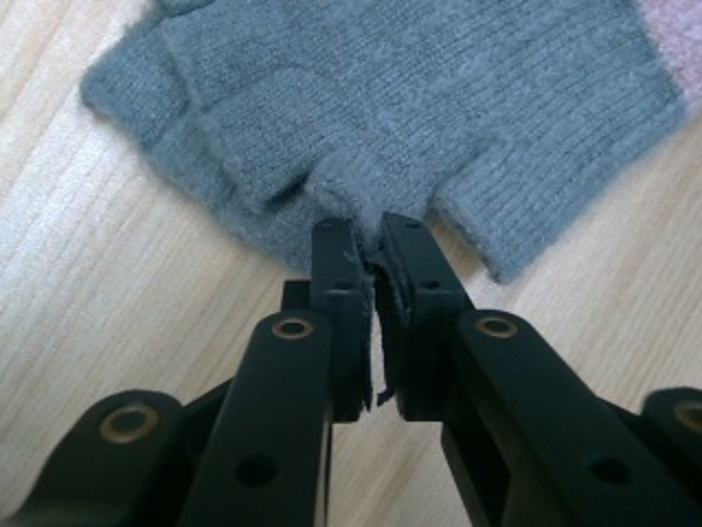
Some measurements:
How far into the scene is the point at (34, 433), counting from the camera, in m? 0.109 metres.
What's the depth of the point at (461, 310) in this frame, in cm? 8.2 centimetres.
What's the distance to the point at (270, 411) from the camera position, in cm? 5.9 centimetres.
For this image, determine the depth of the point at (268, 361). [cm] 6.9 centimetres.
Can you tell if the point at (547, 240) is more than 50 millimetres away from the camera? Yep.
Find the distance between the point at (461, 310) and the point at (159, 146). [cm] 8.3 centimetres.
